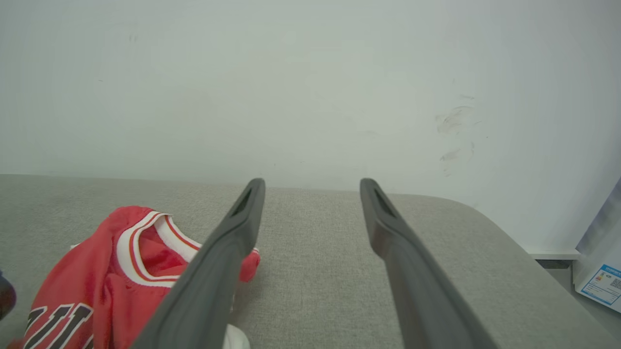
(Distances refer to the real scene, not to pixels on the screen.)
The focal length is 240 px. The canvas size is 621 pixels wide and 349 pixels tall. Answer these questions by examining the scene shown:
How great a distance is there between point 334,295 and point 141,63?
24.37 inches

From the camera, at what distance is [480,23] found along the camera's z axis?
476mm

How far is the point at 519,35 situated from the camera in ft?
1.582

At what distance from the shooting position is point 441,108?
0.550m

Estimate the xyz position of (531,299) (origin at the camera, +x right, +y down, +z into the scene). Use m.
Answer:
(0.243, 0.140, 0.244)

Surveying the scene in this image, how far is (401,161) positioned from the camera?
60.7 centimetres

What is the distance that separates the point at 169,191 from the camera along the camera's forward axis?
397mm

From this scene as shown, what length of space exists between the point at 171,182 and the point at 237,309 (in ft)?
1.024

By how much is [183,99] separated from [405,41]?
0.516 metres

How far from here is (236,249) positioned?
0.077 metres

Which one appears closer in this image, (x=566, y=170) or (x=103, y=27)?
(x=103, y=27)

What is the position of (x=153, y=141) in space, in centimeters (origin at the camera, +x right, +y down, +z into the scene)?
(-40.0, -7.8, 59.6)

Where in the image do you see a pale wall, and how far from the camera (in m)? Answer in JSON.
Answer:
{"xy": [311, 87], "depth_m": 0.537}

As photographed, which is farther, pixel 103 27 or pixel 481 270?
pixel 103 27

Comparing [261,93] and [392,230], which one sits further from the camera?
[261,93]

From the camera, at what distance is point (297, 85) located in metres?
0.535

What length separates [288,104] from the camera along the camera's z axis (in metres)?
0.553

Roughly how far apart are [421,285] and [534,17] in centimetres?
70.2

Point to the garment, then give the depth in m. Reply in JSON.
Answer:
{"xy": [97, 277], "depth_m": 0.178}
